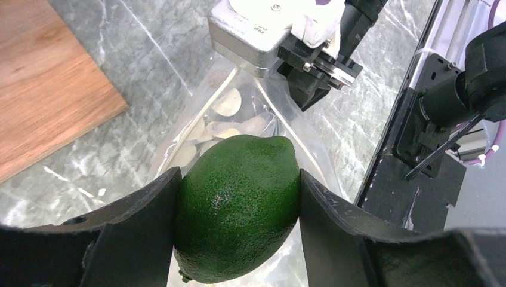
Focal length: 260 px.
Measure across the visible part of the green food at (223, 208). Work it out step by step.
Real size ≈ 5.9 cm
Edges: (177, 206), (298, 212)
Apparent size = √((298 − 177)² + (212 − 206)²) = 121 px
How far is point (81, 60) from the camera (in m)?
0.284
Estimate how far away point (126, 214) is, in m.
0.082
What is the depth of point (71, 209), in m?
0.255
